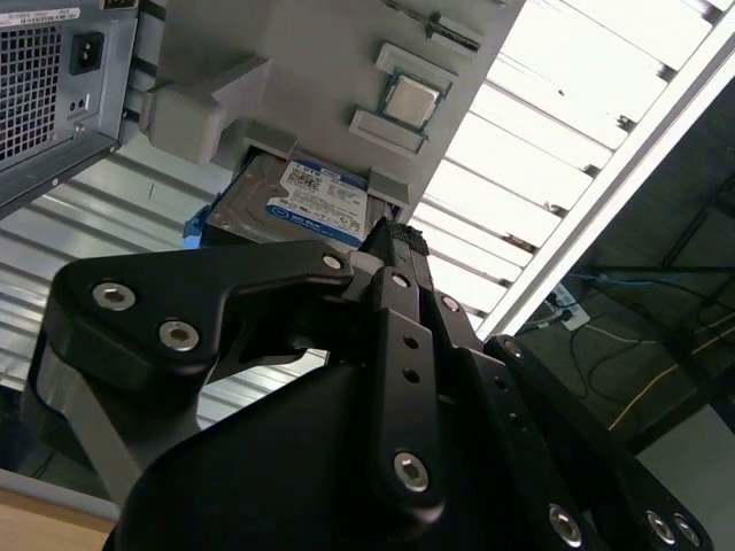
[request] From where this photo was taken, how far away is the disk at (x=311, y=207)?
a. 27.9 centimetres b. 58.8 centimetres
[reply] a. 27.9 centimetres
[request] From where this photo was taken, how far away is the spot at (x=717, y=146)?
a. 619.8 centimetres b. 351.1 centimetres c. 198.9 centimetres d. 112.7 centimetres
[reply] d. 112.7 centimetres
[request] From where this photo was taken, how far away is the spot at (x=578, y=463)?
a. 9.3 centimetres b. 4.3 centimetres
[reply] a. 9.3 centimetres
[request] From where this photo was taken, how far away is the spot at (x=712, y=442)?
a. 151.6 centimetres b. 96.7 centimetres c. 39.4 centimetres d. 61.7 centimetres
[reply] a. 151.6 centimetres
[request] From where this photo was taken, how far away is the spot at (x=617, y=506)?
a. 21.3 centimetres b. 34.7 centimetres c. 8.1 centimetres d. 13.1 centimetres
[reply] c. 8.1 centimetres
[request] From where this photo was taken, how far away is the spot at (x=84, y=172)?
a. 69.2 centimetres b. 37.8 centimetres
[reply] b. 37.8 centimetres
